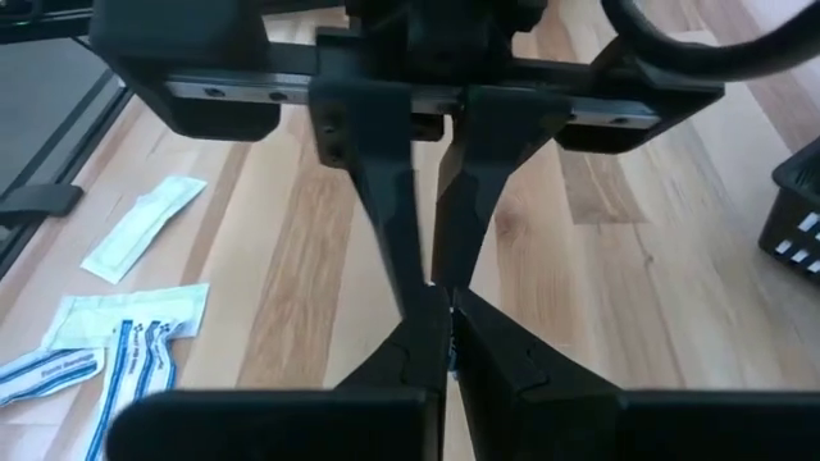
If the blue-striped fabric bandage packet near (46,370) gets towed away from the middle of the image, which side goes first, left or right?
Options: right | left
left
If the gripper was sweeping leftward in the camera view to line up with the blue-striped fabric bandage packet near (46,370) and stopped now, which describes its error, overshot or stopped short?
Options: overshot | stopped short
stopped short
